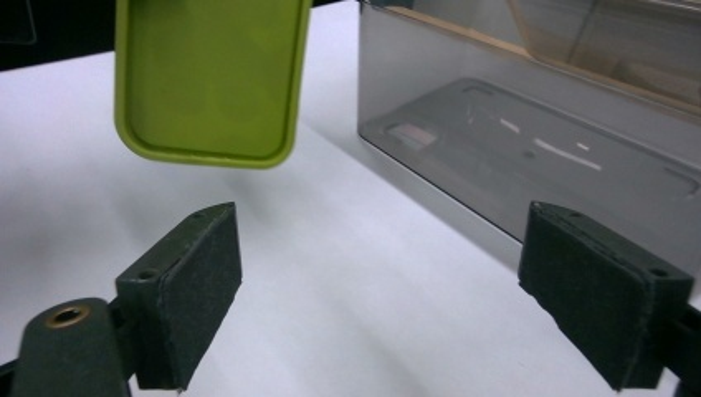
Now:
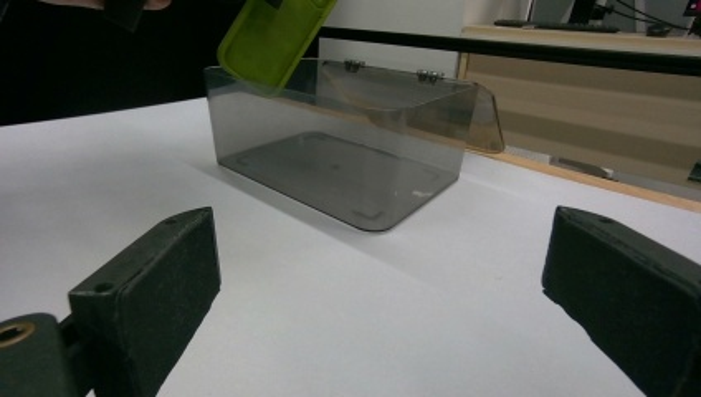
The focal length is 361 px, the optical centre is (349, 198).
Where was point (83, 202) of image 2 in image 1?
[203, 203]
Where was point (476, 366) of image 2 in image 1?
out of view
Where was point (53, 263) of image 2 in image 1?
hidden
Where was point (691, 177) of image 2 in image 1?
out of view
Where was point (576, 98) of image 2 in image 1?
out of view
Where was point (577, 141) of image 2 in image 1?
out of view
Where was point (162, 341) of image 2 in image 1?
on the gripper
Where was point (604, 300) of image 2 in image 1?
on the gripper
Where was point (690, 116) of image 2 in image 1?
out of view
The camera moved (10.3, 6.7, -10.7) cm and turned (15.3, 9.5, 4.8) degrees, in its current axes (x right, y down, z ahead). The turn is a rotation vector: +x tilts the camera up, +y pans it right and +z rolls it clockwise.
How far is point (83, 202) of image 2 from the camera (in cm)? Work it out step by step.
Same point in image 1: (203, 203)
Lens distortion: small
With the camera's turn undone = (203, 203) rotated by (-15.3, -9.5, -4.8) degrees = (124, 324)
Parallax in y = 324 - 202 = 122 px
Pixels from centre = 324 - 198 = 126 px
Depth = (focal length * move down - pixels from centre * move ahead) / parallax = (361 * 6.7 - 126 * (-10.7)) / 122 = (2418.7 - (-1348.2)) / 122 = 3766.9 / 122 = 30.9 cm
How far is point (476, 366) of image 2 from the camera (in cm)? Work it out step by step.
Same point in image 1: out of view, so can't triangulate
Depth: about 18.0 cm
